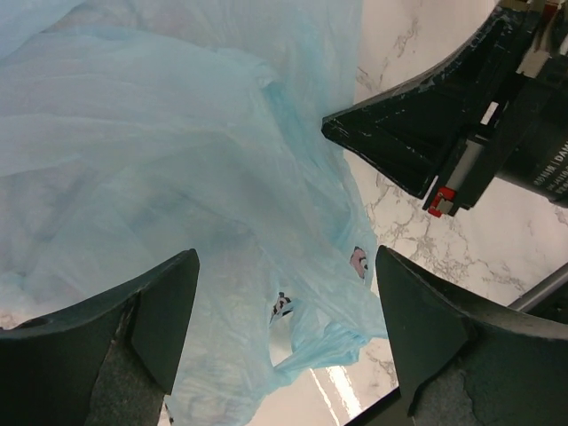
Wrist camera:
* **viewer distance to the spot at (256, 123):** 249 mm
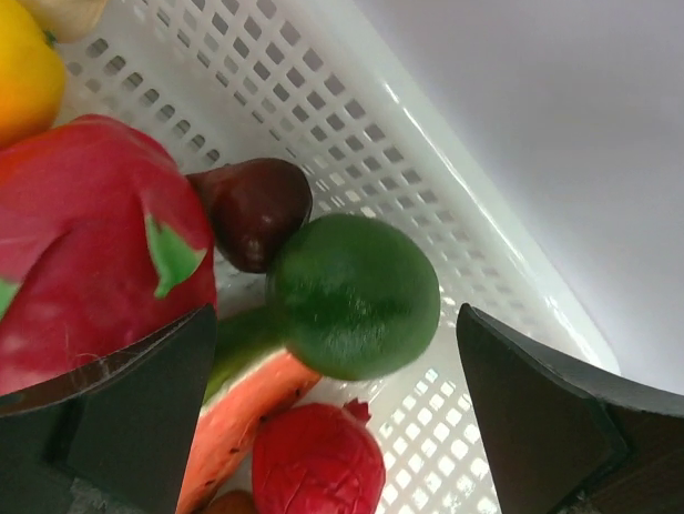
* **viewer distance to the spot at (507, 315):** 193 mm
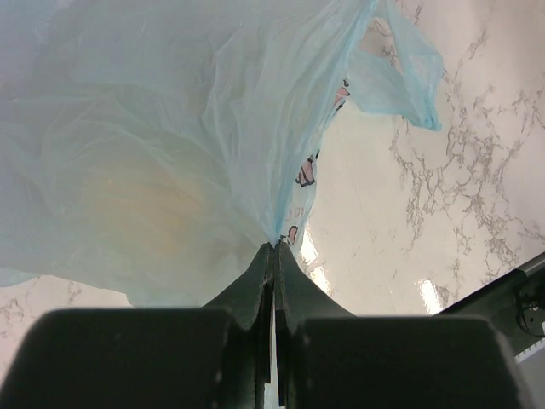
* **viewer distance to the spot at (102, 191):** 297 mm
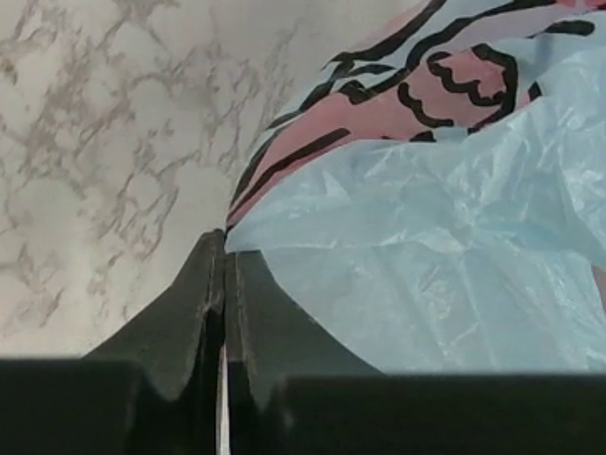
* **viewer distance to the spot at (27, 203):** 212 mm
